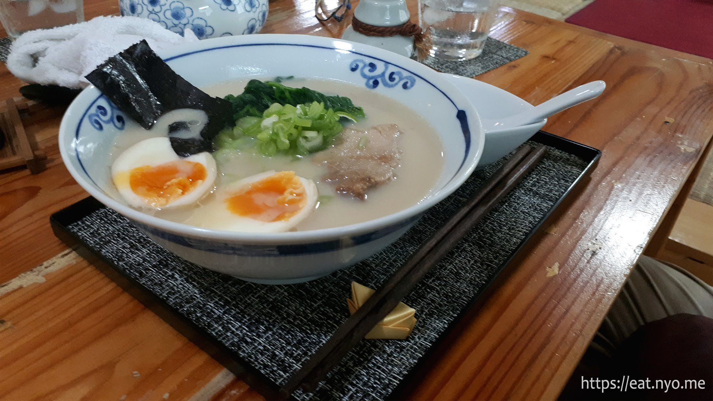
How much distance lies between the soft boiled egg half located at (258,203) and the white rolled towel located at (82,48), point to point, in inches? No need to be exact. 8in
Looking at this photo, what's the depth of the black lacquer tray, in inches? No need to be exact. 10in
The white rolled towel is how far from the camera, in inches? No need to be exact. 15in
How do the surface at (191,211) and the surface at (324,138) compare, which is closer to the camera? The surface at (191,211)
